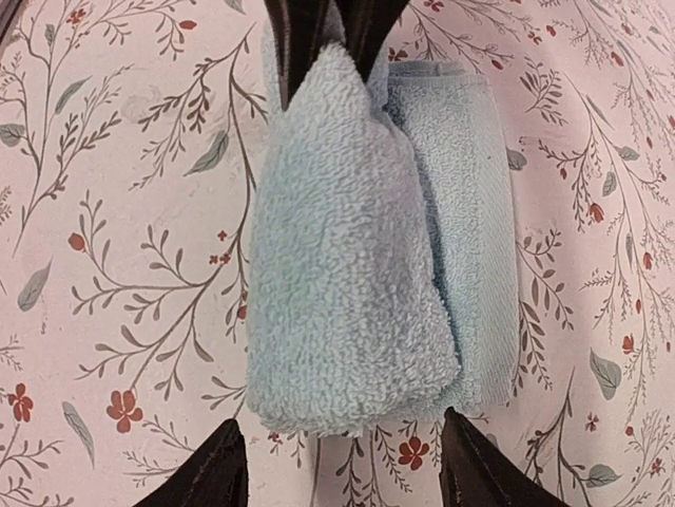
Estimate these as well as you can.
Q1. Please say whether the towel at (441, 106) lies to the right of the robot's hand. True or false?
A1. true

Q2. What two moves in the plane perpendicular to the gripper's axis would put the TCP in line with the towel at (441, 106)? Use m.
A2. 0.047 right, then 0.083 up

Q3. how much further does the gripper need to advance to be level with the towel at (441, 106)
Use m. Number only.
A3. 0.105

